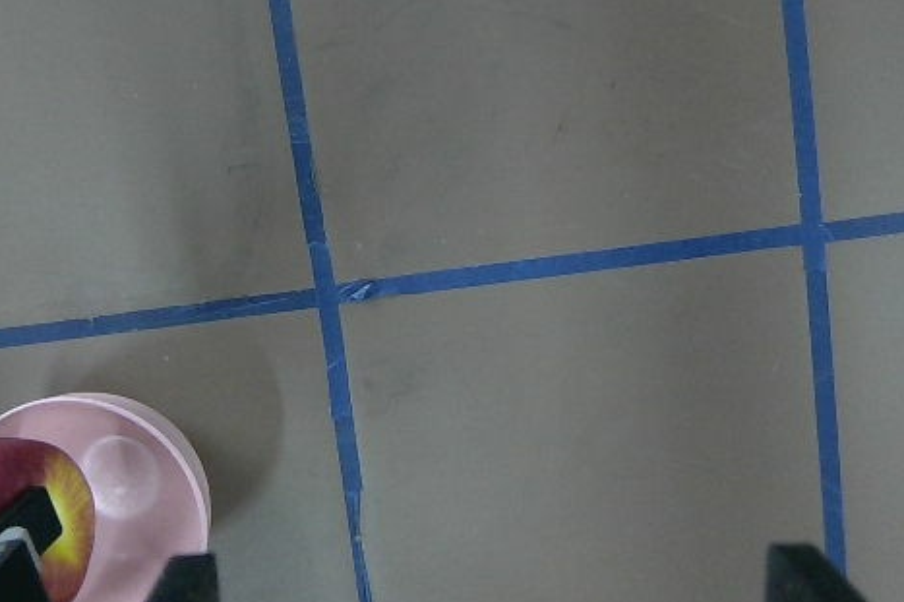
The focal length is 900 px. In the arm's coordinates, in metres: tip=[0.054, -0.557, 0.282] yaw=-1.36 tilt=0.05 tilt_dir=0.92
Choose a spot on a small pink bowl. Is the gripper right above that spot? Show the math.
Small pink bowl: pixel (142, 467)
Spot straight below the gripper: (468, 325)
Gap right in the picture: about -0.168 m
Gap up in the picture: about -0.071 m
Picture right, in the arm's axes = (cos(yaw), sin(yaw)) = (cos(-1.36), sin(-1.36)) = (0.209, -0.978)
Picture up, in the arm's axes = (-sin(yaw), cos(yaw)) = (0.978, 0.209)
Move = gap right * picture right + gap up * picture up = -0.168 * (0.209, -0.978) + (-0.071) * (0.978, 0.209) = (-0.105, 0.149) m
Goal = tip + move = (0.054, -0.557) + (-0.105, 0.149) = (-0.051, -0.408) m
Length of the move = sqrt((-0.105)^2 + 0.149^2) = 0.182 m
Lined up (within 0.02 m)? 0.182 >= 0.02, so no
